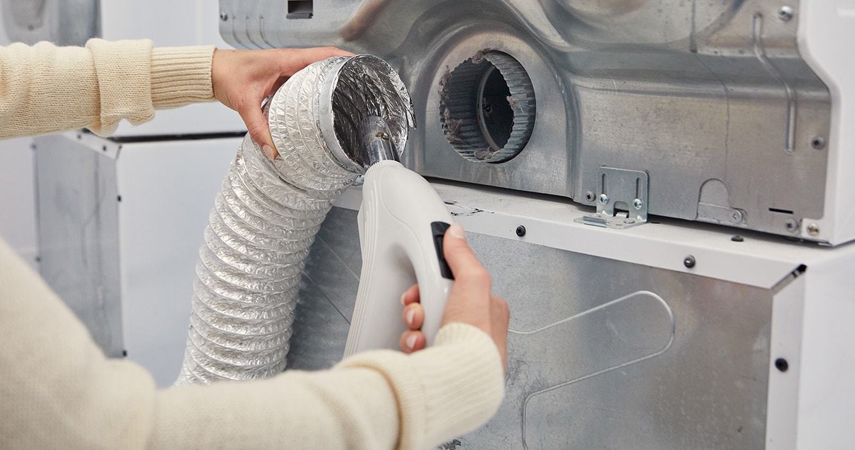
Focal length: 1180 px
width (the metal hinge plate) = 2.1 inches
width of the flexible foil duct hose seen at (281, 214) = 4.0 inches
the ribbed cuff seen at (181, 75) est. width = 3.2 inches
